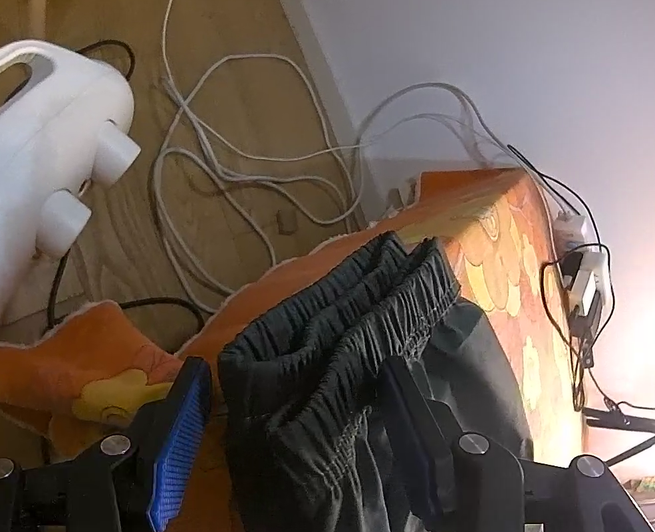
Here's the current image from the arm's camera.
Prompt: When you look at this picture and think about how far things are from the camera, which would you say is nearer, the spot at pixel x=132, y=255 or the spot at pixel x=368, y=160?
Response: Looks like the spot at pixel x=132, y=255.

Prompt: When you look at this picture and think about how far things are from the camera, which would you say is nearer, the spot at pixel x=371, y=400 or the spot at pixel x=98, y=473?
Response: Looks like the spot at pixel x=98, y=473.

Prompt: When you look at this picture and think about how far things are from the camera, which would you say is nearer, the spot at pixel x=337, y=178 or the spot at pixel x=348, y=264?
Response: Looks like the spot at pixel x=348, y=264.

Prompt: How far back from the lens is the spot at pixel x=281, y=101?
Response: Roughly 67 cm from the viewpoint.

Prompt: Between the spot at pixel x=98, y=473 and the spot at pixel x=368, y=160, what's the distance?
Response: It's about 76 cm.

